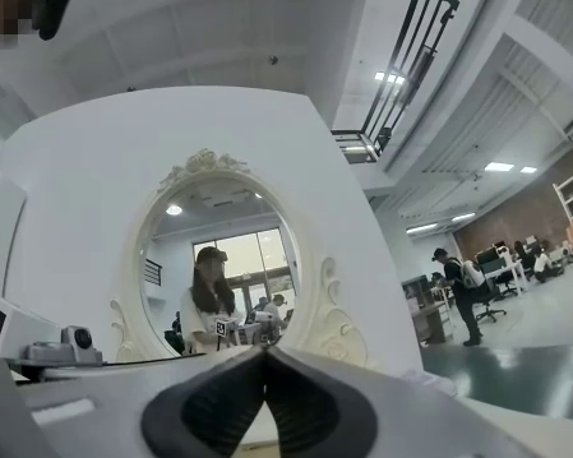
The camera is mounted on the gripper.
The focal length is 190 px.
Give the depth of the spot at (423, 328) relative to the camera. Measure in metres. Answer in JSON. -> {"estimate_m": 2.92}
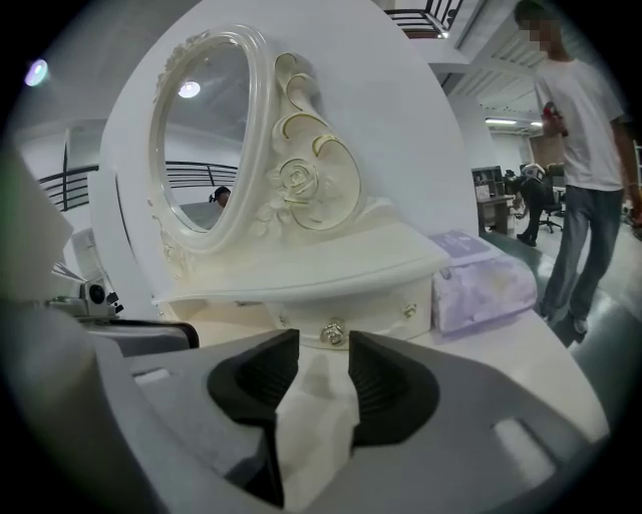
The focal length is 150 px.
Give the depth of the spot at (453, 234) relative to the camera. Measure in metres. Answer in JSON. -> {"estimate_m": 0.16}
